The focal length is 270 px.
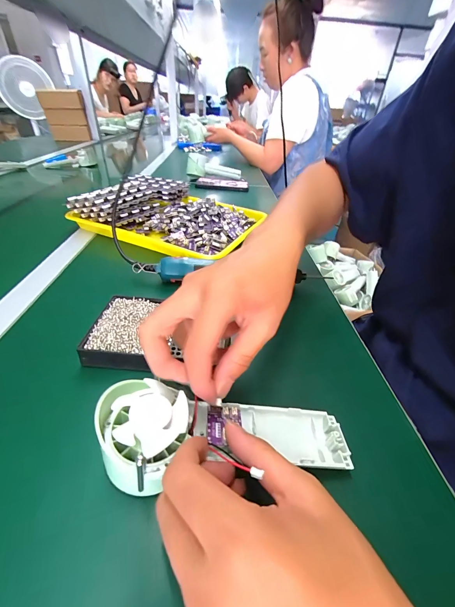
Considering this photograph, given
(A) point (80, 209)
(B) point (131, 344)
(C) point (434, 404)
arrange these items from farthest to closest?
(A) point (80, 209) > (C) point (434, 404) > (B) point (131, 344)

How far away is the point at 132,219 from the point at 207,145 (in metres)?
1.041

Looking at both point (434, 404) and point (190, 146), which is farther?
point (190, 146)

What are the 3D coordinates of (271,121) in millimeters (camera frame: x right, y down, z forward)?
(174, -722, 1066)

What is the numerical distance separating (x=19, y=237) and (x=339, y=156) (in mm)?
691

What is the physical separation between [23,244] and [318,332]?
70.4 cm

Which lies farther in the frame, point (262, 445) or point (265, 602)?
point (262, 445)

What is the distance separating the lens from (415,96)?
0.248m

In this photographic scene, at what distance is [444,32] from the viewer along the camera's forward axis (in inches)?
48.89

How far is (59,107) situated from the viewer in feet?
4.249

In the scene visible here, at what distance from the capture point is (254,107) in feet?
7.151

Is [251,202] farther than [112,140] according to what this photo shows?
No

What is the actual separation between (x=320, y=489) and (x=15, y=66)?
92.06 inches

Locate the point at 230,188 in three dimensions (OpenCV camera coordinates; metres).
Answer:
(0.008, -0.344, 0.804)

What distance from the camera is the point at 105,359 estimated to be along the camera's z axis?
252 mm

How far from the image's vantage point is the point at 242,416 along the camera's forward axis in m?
0.209

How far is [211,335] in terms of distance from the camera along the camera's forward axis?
0.174 metres

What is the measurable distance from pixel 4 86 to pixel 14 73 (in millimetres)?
136

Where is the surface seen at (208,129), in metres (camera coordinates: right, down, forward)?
(-0.078, -0.717, 1.112)

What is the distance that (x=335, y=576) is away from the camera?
10.6cm

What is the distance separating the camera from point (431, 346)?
1.023 ft

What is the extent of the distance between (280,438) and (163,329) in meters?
0.122

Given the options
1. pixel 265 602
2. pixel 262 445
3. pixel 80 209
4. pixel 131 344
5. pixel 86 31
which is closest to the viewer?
pixel 265 602
